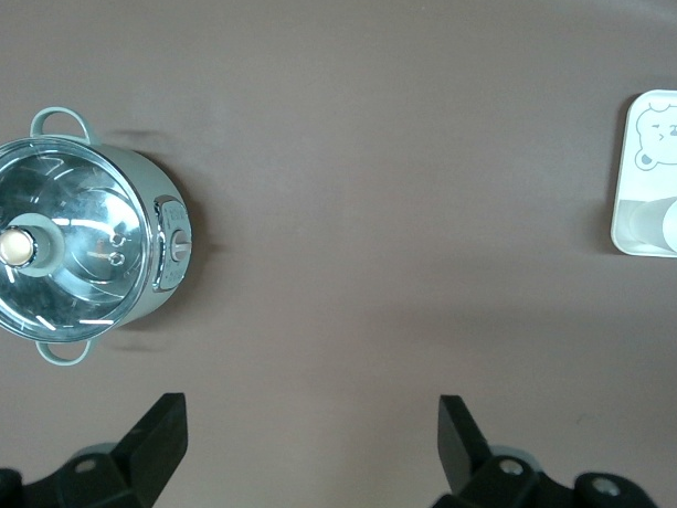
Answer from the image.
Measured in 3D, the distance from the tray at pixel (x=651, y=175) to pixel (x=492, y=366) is 0.343 m.
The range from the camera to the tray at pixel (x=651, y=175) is 0.582 m.
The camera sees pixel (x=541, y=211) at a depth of 0.598 m.
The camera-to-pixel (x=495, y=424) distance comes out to 0.634 m.
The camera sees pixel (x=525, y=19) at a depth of 0.571 m.
